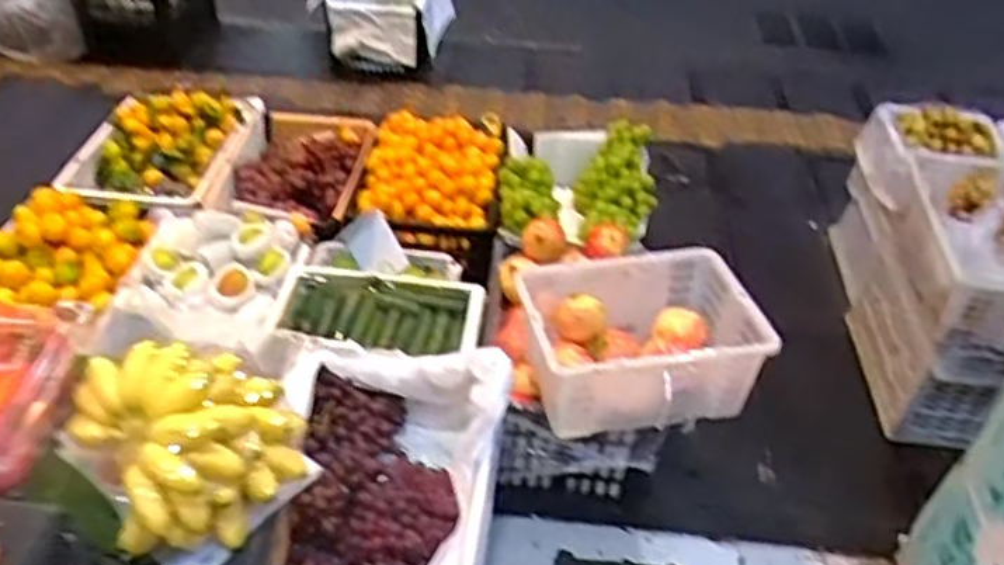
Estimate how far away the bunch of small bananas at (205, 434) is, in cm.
74.5
